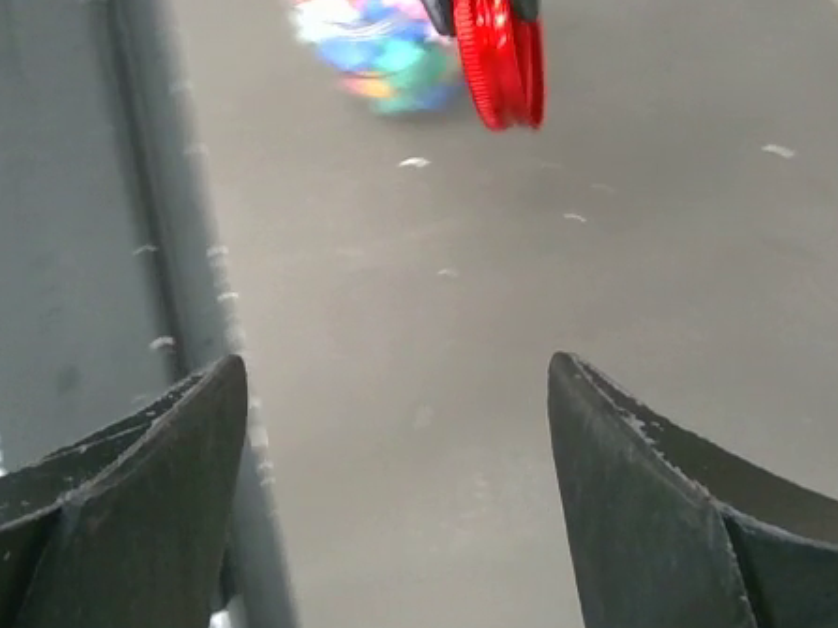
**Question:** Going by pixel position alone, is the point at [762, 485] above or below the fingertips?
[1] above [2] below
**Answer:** [2]

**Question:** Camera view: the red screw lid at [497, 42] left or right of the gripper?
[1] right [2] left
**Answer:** [1]

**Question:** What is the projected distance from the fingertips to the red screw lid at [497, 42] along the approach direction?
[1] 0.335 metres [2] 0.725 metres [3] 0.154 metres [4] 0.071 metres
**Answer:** [4]

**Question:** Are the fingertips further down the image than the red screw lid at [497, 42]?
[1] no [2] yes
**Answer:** [2]

